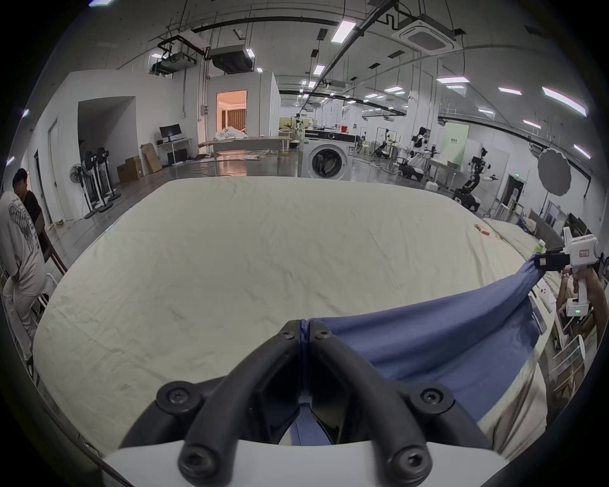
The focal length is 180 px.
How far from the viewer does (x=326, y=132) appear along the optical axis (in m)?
1.69

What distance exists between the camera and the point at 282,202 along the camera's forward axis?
2.077 ft

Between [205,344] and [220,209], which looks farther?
[220,209]

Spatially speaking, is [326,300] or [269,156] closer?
[326,300]

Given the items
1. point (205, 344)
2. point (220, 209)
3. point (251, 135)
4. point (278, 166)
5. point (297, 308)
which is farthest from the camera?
point (251, 135)

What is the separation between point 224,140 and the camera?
5.050 feet

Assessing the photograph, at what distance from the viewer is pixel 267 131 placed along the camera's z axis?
552.2 centimetres

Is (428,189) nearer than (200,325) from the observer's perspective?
No

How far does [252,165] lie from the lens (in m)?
4.03

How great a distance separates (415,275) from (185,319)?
480mm

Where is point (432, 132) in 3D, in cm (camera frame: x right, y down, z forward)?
(493.4, -431.9, 492.1)

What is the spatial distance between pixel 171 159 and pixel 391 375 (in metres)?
6.29

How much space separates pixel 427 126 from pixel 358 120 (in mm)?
2922

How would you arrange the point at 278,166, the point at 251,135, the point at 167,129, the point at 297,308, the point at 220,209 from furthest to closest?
1. the point at 251,135
2. the point at 167,129
3. the point at 278,166
4. the point at 220,209
5. the point at 297,308

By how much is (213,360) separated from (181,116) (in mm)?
7060

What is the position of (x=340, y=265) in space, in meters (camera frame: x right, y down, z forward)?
(0.077, 0.047, 0.382)

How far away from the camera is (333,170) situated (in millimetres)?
2039

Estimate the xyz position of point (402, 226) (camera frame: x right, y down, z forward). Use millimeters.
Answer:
(340, -61, 565)

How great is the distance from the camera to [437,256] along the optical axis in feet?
1.44

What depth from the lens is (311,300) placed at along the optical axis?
0.30 metres

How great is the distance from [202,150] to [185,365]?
6903 mm

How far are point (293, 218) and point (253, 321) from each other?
347mm

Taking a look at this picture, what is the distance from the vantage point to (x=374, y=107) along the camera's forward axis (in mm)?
5917
